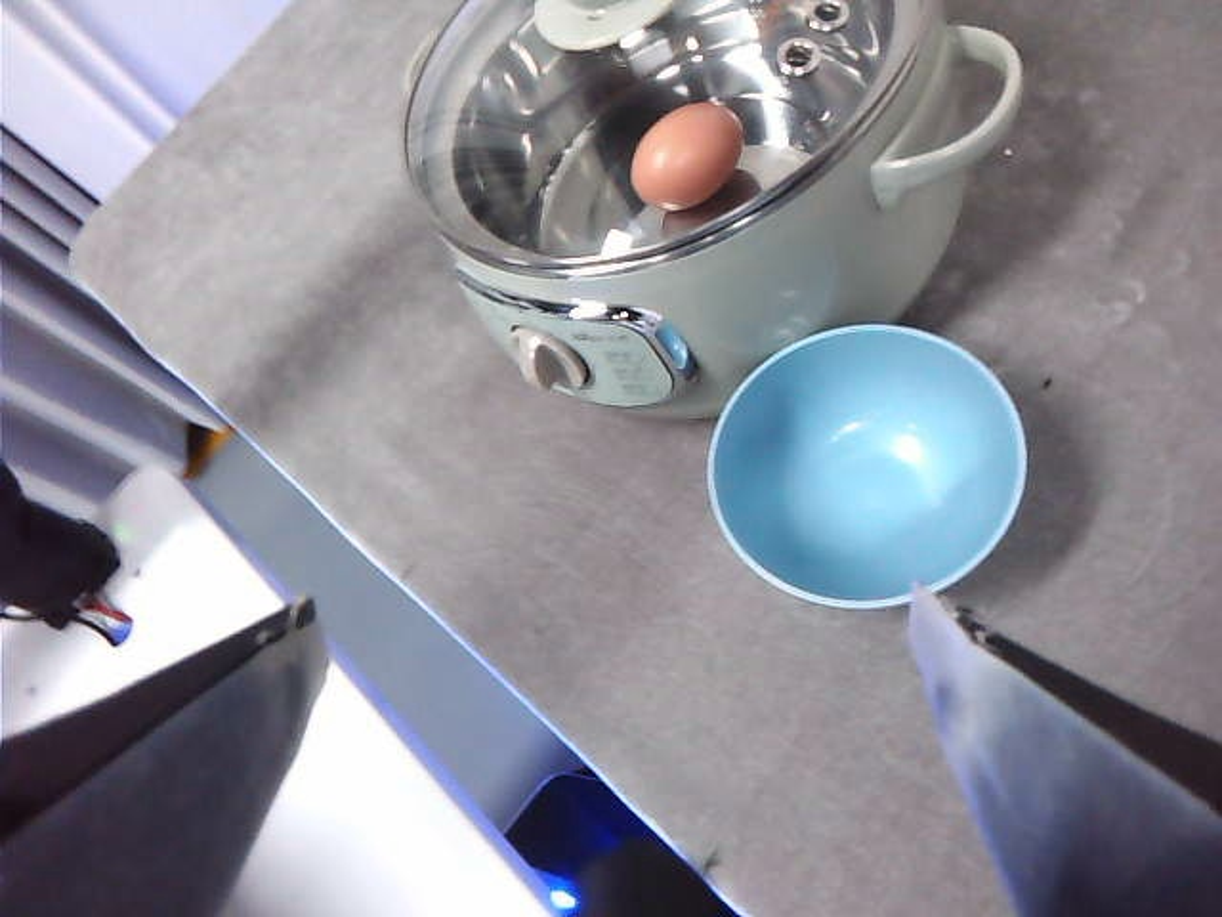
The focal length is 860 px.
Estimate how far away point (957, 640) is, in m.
0.119
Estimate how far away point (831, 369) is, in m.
0.375
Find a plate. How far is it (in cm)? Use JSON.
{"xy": [869, 465], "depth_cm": 38.8}
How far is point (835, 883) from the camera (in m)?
0.328
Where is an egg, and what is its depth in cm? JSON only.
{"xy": [686, 155], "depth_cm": 40.4}
